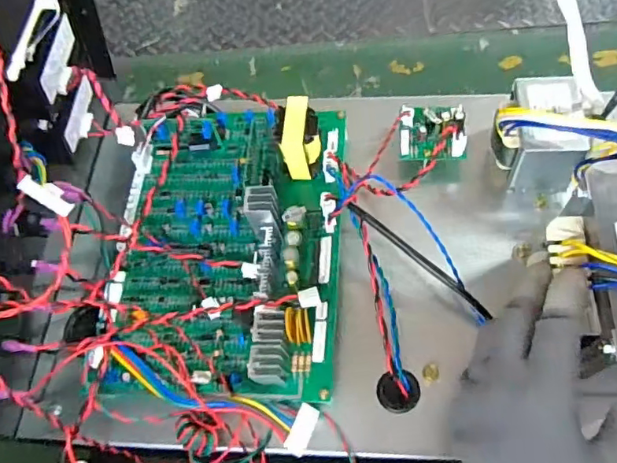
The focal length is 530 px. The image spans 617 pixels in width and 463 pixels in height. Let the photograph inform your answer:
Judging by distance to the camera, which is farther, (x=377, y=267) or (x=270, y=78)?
(x=270, y=78)

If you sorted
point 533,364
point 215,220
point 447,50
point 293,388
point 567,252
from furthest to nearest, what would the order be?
point 447,50, point 215,220, point 293,388, point 567,252, point 533,364

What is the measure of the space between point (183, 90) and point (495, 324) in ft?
1.084

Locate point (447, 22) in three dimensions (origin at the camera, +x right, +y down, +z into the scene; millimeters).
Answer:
(278, -417, 1036)

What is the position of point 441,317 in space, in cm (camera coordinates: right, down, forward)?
(10.0, 6.5, 39.0)

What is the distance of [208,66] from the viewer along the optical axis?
3.586ft

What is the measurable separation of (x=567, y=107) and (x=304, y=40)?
772 millimetres

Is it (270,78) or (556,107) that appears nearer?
(556,107)

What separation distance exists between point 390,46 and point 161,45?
18.93 inches

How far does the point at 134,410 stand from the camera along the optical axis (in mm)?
431

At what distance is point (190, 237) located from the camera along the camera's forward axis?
0.423 meters

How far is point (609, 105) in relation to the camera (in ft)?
1.223

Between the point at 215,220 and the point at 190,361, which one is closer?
the point at 190,361

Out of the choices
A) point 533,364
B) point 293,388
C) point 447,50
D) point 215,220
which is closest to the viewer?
point 533,364

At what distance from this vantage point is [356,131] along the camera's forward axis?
0.495 m

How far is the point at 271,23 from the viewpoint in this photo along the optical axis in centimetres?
112.0

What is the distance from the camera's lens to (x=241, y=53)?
109.1cm

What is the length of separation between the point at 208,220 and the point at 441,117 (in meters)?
0.203

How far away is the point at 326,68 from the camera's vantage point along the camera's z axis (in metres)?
1.039

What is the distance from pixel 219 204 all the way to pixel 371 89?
658 mm

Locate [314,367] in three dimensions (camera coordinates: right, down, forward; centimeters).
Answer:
(0.4, 9.4, 36.5)

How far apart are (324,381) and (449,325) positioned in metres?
0.103

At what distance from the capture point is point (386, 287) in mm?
387
